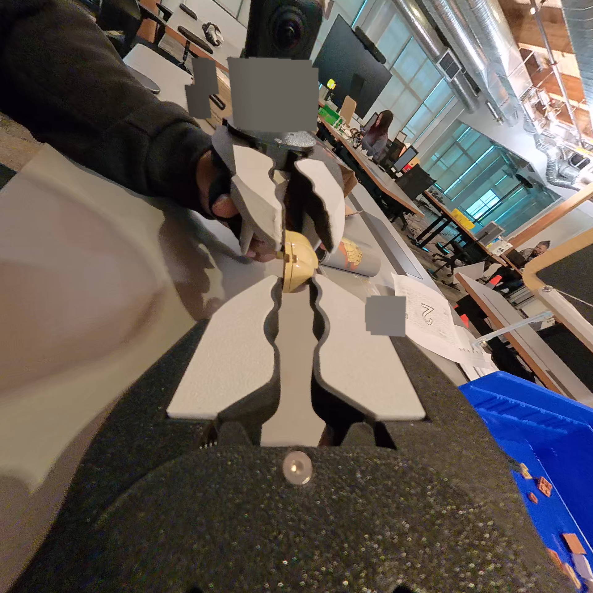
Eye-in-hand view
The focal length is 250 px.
### what depth is pixel [546, 261] at
(A) 18.6 inches
(B) 8.6 inches
(A) 18.6 inches

### What's the depth of pixel [30, 116] in this frame?
(A) 5.3 inches
(B) 9.1 inches
(B) 9.1 inches

### Tell me which of the booklet located at [426, 314] and the assembly located at [299, 259] is more distant from the lens.
(A) the booklet
(B) the assembly
(A) the booklet

### Tell me whether pixel [556, 516] is closer to the camera than pixel [55, 366].
(A) No
(B) Yes
(A) No

### How much distance separates the camera from pixel [35, 294]?
(A) 6.0 inches
(B) 2.9 inches
(A) 6.0 inches

### what depth is pixel [444, 211] at
(A) 62.9 inches
(B) 165.5 inches
(C) 102.1 inches
(B) 165.5 inches

### What's the distance to pixel [337, 22] from the camera position?
(A) 463.8 inches
(B) 225.8 inches
(C) 323.6 inches
(D) 157.5 inches
(D) 157.5 inches

